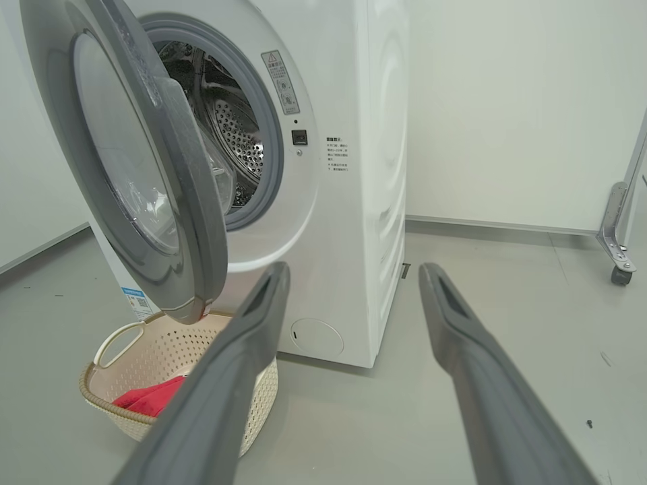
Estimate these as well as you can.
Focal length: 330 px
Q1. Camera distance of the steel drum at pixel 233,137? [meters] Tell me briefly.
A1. Close to 0.577m.

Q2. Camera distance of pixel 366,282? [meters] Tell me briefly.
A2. Close to 0.530m.

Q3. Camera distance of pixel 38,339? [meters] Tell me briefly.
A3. Close to 0.829m.

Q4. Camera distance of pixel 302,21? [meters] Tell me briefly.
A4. Close to 0.387m.

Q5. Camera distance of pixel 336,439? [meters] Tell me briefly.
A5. Close to 0.528m.

